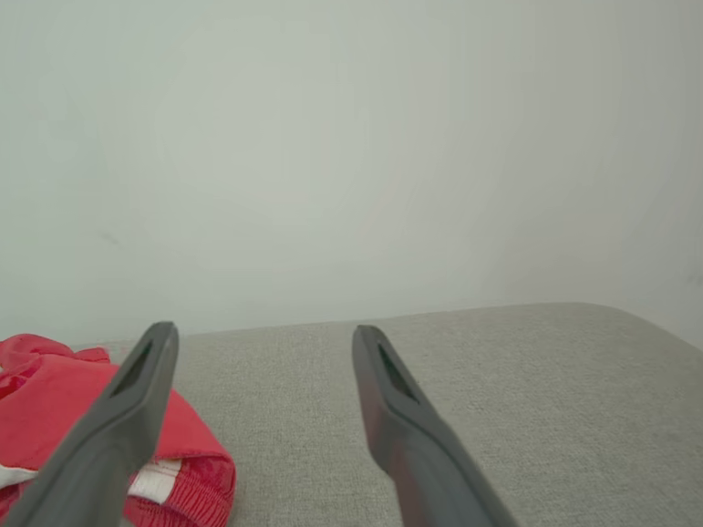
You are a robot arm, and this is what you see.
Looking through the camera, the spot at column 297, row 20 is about 55 cm away.
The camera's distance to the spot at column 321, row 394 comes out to 34 cm.
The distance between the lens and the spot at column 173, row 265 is 62 cm.
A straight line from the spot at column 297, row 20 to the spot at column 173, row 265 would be 37 cm long.
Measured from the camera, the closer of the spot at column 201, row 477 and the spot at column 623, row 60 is the spot at column 201, row 477.
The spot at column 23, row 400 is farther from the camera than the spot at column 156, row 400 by 13 cm.
